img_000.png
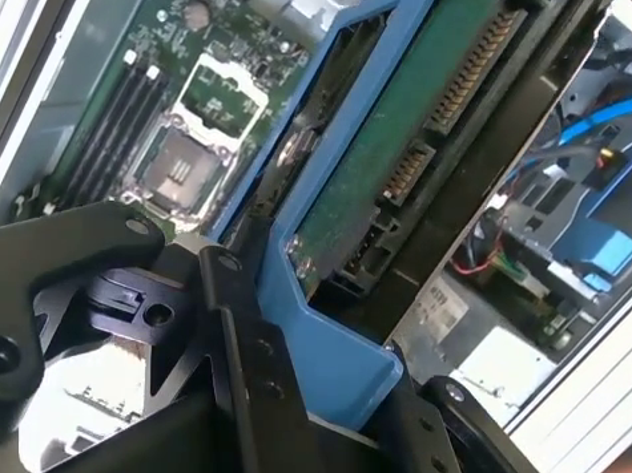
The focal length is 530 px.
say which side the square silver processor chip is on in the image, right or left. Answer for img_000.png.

Left.

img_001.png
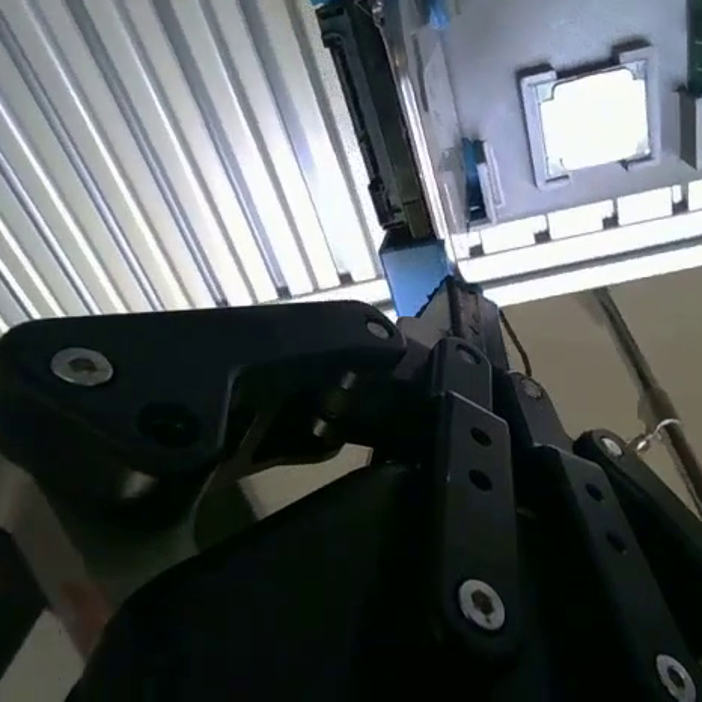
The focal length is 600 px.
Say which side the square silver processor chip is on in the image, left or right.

Right.

